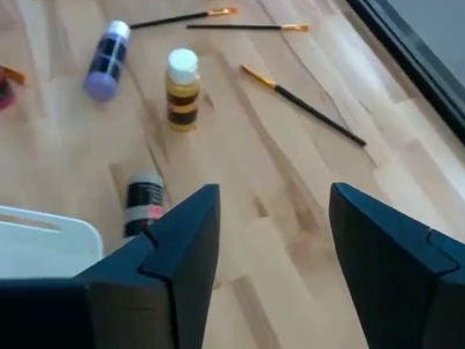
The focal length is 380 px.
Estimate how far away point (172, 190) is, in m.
0.379
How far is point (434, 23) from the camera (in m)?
1.959
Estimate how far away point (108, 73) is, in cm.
40.5
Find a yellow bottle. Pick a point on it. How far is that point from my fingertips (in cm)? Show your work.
Where the fingertips would meet: pixel (284, 202), depth ≈ 10.9 cm
Yellow bottle: pixel (182, 77), depth ≈ 34.5 cm
Forward = object depth - fingertip depth = 34.5 - 10.9 = 23.6 cm
Right of the fingertips ≈ -7.1 cm
Down from the fingertips ≈ -7.4 cm
Straight-line distance = √(forward² + right² + down²) = √(23.6² + (-7.1)² + (-7.4)²) = 25.7 cm
